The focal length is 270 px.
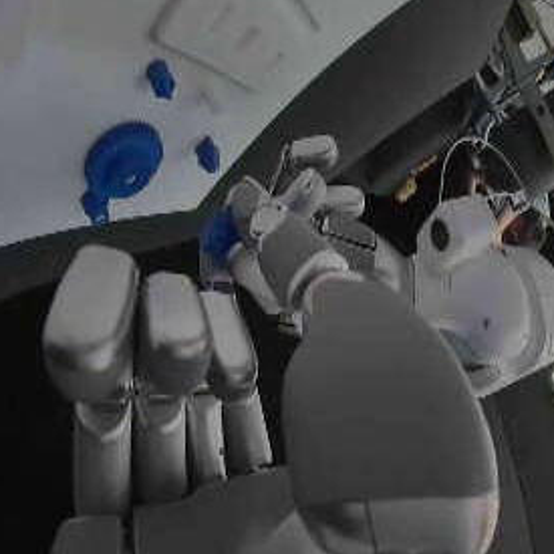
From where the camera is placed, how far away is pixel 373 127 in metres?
0.495

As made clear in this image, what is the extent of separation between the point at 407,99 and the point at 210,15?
1.456 feet

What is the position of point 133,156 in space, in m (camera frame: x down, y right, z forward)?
(-0.070, -0.099, 0.170)

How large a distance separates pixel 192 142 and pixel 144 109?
69 millimetres

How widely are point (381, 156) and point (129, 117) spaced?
57.32 inches

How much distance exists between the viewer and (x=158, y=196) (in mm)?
266

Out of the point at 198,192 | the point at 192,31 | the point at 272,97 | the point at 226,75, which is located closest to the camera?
the point at 192,31

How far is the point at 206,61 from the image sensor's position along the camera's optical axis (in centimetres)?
15.0

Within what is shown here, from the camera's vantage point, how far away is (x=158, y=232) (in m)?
0.358

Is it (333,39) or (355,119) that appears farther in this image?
(355,119)

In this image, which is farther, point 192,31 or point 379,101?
point 379,101

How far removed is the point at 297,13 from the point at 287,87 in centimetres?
8.1

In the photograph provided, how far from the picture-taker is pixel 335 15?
0.173 metres

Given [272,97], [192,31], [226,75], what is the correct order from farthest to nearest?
[272,97] > [226,75] > [192,31]

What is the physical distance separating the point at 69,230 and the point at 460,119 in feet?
4.731

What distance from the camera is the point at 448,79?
42.2 centimetres

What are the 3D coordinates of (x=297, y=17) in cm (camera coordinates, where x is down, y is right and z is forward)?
(-14.4, 1.4, 15.8)

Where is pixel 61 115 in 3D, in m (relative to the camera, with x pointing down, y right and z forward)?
(-0.077, -0.120, 0.116)

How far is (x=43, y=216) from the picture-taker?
0.164 metres

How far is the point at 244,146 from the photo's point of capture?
0.291 m

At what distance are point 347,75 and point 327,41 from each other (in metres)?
0.090

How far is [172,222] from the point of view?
0.360 m

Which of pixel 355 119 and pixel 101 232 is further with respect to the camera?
pixel 355 119
